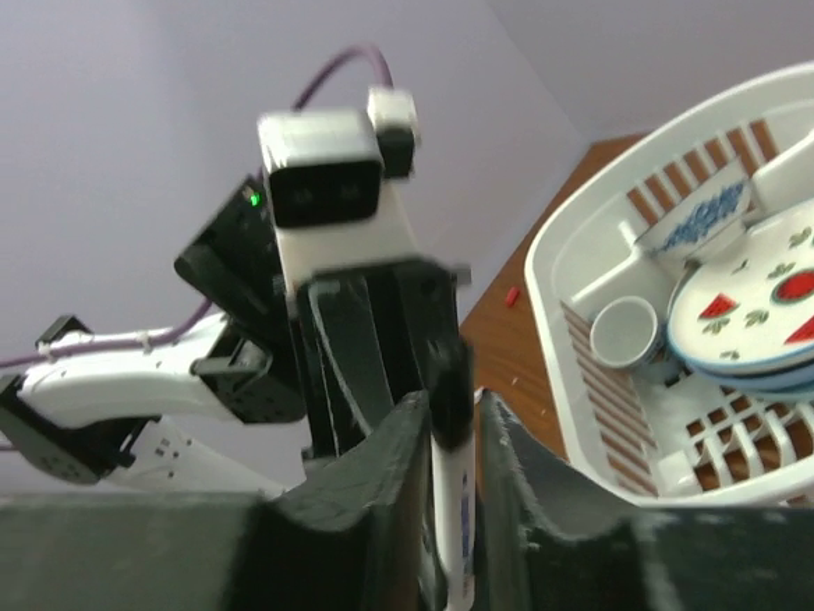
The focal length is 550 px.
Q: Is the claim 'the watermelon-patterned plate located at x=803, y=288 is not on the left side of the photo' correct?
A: Yes.
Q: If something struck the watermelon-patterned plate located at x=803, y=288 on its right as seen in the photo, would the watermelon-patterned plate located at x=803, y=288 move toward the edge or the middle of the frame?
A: The middle.
